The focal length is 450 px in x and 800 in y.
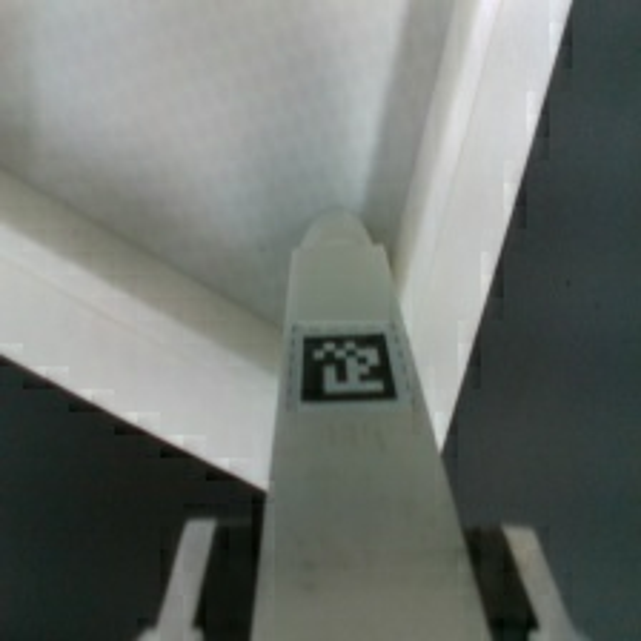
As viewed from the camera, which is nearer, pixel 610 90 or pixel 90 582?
pixel 610 90

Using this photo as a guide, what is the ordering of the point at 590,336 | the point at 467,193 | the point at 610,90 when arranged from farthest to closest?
the point at 590,336 → the point at 610,90 → the point at 467,193

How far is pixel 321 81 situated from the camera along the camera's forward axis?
16.8 cm

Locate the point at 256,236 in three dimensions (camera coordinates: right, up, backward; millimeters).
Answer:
(-27, 18, -179)

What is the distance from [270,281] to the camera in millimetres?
183

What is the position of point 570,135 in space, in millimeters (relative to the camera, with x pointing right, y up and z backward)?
(94, 39, -174)

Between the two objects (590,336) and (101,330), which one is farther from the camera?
(590,336)

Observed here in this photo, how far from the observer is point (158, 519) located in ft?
0.669

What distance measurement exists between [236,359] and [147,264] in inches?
1.72

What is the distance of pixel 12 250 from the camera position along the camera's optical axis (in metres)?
0.151

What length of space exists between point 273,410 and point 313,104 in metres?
0.066

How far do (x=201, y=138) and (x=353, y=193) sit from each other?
59 millimetres

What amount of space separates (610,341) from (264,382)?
0.478 feet

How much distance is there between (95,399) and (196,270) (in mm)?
45

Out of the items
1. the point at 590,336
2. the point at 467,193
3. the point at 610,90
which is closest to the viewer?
the point at 467,193

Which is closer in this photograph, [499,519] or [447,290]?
[447,290]

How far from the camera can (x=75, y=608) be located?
0.212 meters

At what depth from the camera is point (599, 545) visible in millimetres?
212

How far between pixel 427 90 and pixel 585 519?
0.136 meters

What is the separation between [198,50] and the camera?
16.5 cm

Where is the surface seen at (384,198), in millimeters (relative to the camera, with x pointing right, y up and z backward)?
(23, 26, -177)

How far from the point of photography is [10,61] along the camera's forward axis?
164 millimetres

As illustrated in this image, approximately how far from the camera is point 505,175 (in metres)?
0.149
